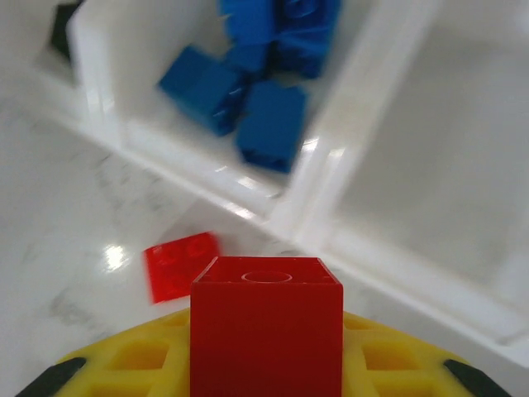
Let me know whether the blue brick at (270, 131) exceeds 60 millimeters in width. (Y/N)
N
Need depth of the small red square plastic brick at (267, 314) from the camera. I need it in mm. Number only.
62
the depth at the blue brick at (270, 131)? I need it in mm. Number only.
172
